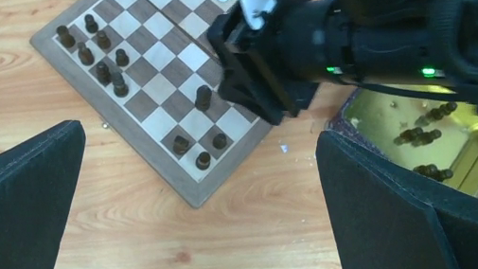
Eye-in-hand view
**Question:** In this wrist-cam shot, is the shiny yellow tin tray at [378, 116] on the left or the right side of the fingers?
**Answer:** right

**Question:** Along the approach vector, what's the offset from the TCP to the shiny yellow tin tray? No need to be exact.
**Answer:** 9 inches

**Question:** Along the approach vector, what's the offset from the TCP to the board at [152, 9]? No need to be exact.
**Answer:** 13 inches

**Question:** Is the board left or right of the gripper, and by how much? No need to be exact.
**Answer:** 3 inches left

